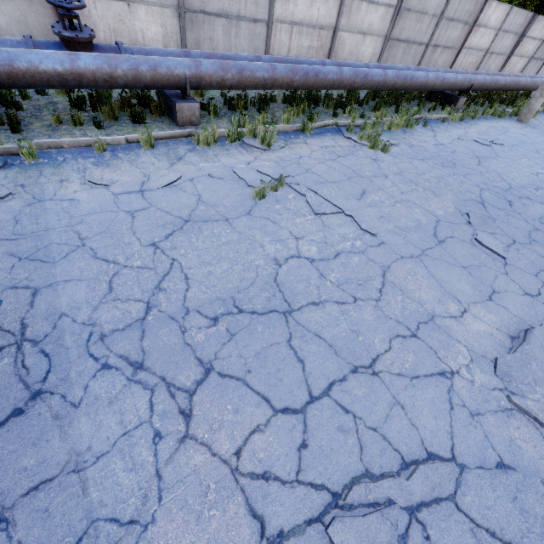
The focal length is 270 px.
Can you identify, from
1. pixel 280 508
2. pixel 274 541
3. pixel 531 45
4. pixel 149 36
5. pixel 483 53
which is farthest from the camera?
pixel 531 45

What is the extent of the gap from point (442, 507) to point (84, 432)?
9.56ft

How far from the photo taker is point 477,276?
4254 mm

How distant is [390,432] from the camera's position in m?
2.50

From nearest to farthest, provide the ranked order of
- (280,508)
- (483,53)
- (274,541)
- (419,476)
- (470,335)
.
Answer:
(274,541), (280,508), (419,476), (470,335), (483,53)

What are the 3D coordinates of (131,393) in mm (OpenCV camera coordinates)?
(-1249, 1075, 2414)

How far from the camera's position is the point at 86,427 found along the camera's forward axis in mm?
2191

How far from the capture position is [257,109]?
8055mm

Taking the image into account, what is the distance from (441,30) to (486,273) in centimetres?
1453

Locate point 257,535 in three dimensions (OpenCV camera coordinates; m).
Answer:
(-0.10, 1.84, 1.91)

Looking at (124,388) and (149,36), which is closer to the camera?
(124,388)

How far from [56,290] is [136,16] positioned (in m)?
8.09

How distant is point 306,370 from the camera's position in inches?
110

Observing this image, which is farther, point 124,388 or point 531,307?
point 531,307

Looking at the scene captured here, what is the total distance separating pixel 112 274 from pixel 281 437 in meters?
2.61

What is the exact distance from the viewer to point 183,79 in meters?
6.01

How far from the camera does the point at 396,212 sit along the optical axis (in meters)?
5.28

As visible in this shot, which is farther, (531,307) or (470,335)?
(531,307)

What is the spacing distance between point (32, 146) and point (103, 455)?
205 inches

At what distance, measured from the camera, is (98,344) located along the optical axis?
2.67 meters

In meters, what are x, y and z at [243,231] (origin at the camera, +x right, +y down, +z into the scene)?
(-0.44, -0.62, 4.20)

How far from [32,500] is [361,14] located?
14.9 meters

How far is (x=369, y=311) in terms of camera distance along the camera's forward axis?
3453 mm
